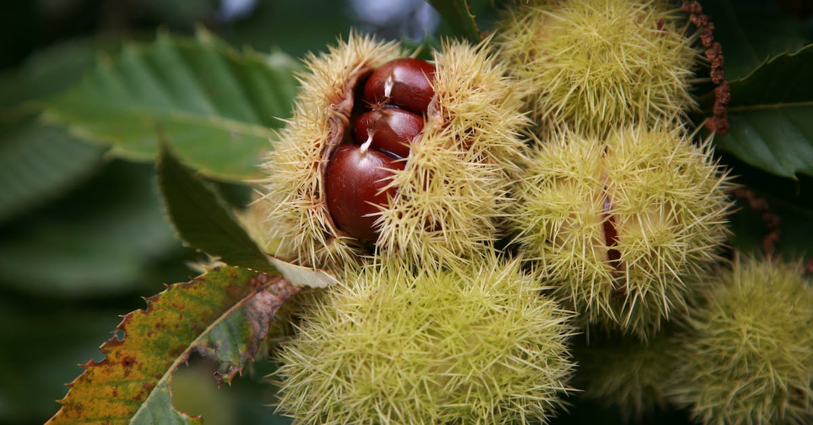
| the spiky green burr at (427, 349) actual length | 0.072 m |
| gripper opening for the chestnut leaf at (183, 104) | 0.051 m |
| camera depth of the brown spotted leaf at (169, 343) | 0.210 m |
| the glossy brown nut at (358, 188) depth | 0.201 m |
